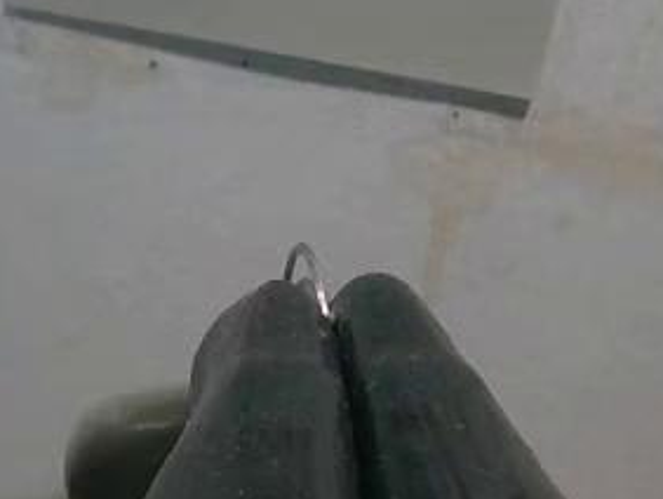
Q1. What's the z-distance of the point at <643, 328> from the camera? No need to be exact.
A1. 50 cm from the camera.

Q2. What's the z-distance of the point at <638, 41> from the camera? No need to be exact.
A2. 46 cm from the camera.

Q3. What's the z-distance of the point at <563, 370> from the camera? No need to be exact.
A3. 52 cm from the camera.

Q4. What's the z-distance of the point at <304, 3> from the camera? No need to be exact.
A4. 48 cm from the camera.

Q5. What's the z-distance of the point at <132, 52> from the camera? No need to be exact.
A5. 51 cm from the camera.

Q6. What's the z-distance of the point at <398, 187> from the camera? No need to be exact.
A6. 50 cm from the camera.

